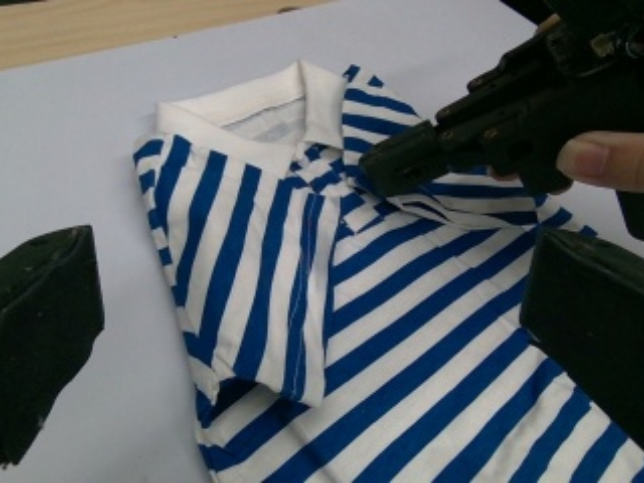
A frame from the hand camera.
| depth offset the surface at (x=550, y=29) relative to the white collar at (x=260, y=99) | -2.4 inches |
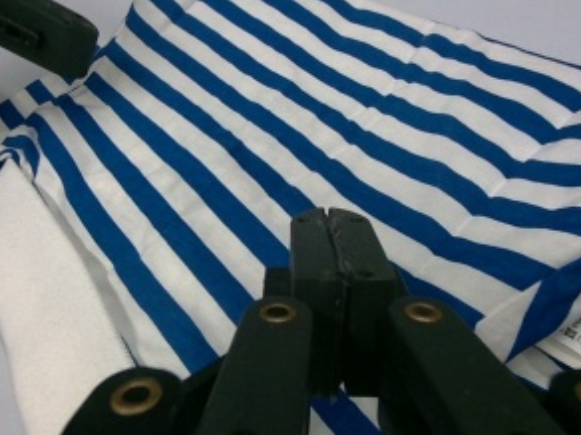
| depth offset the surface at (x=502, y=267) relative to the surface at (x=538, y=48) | -2.8 inches |
